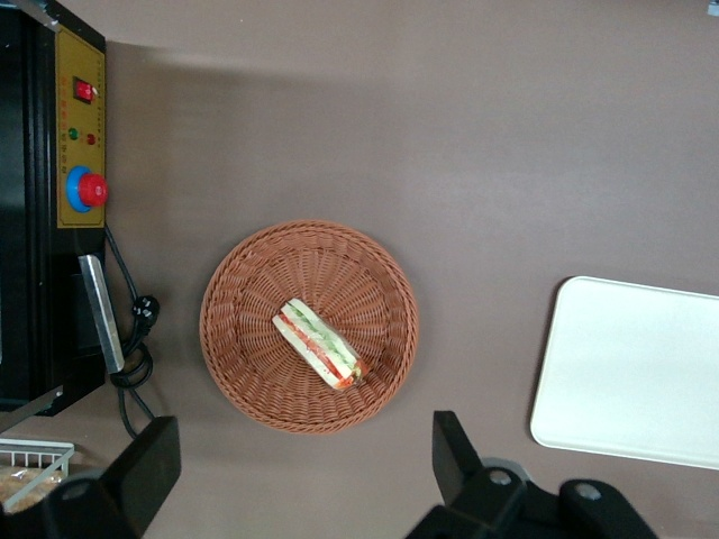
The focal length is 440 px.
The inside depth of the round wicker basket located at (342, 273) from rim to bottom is 2 inches.
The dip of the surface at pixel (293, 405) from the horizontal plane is 50°.
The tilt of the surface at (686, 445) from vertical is 90°.
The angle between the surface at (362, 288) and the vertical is 86°.
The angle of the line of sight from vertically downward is 5°.
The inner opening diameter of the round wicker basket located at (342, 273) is 11 inches.
